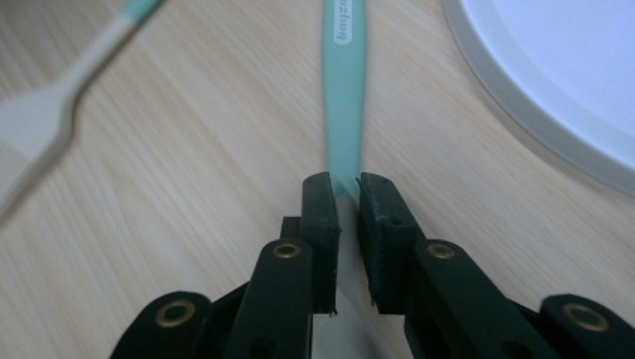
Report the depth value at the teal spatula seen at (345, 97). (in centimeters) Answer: 12 centimeters.
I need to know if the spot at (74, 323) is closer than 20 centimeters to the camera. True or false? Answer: True.
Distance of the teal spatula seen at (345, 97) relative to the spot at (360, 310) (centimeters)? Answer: 8 centimeters.
